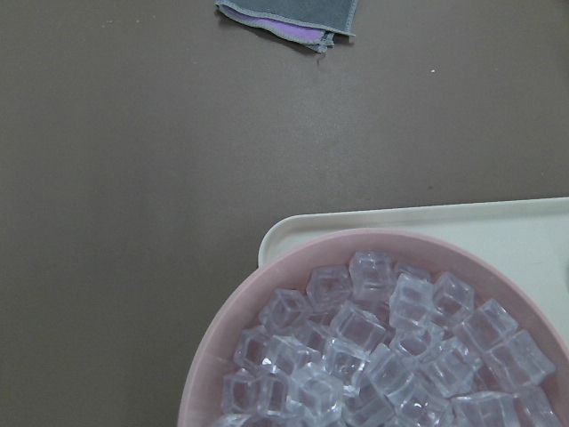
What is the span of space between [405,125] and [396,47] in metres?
0.09

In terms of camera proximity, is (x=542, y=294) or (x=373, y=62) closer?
(x=542, y=294)

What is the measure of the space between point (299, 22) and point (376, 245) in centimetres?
25.9

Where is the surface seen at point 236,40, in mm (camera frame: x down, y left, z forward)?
(-166, 47, 397)

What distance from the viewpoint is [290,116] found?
1.207 feet

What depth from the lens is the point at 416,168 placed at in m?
0.35

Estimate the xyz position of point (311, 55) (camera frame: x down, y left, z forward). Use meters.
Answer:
(-0.150, -0.025, 0.393)

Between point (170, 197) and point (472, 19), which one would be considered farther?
point (472, 19)

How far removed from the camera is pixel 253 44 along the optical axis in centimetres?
39.6

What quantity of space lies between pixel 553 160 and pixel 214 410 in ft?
1.11

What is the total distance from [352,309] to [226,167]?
167 millimetres

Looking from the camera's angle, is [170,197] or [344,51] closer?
[170,197]

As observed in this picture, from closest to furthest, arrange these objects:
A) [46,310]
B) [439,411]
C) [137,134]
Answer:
[439,411]
[46,310]
[137,134]

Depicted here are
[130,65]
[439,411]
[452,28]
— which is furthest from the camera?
[452,28]

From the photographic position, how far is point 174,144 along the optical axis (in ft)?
1.17

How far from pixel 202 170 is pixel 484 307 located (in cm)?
23.4

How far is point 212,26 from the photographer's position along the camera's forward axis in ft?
1.32

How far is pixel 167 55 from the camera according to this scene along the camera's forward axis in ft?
1.27

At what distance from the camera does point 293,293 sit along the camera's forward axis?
0.25m

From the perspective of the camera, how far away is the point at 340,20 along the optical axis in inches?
15.87

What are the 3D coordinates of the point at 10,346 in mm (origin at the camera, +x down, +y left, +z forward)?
(97, 198, 294)

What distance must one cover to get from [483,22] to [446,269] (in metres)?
0.30

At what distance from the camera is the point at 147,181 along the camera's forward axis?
0.34 meters
